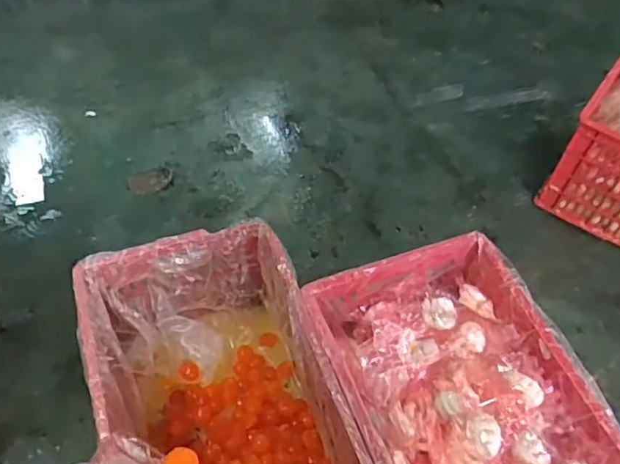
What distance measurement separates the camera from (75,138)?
1274 mm

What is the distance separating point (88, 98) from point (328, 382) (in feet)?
3.293

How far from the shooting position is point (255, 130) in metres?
1.300

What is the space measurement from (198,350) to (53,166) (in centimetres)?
58.4

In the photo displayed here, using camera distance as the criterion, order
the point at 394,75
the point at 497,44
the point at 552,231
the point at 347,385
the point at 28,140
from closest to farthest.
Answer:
the point at 347,385
the point at 552,231
the point at 28,140
the point at 394,75
the point at 497,44

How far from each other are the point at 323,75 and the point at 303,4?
1.257 ft

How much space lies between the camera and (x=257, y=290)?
95.0 centimetres

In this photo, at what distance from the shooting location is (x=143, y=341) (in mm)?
875

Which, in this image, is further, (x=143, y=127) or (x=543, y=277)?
(x=143, y=127)

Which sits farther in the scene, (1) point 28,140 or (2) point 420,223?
(1) point 28,140

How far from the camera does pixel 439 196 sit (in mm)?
1153

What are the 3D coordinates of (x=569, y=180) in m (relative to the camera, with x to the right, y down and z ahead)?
(0.485, -0.095, 1.061)

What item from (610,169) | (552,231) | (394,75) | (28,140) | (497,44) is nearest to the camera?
(610,169)

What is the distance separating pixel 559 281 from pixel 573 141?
253mm

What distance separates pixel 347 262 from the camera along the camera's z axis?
1096mm

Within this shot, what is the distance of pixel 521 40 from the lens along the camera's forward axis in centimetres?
150.3

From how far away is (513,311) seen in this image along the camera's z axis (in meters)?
0.784

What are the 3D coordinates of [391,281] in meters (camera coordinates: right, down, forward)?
(0.122, 0.074, 0.837)

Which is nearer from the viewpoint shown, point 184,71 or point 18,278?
point 18,278

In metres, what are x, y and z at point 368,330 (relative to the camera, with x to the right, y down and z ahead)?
(0.091, 0.154, 0.867)

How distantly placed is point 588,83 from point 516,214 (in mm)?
423

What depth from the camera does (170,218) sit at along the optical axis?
3.793 feet

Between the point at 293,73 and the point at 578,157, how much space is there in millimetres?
703
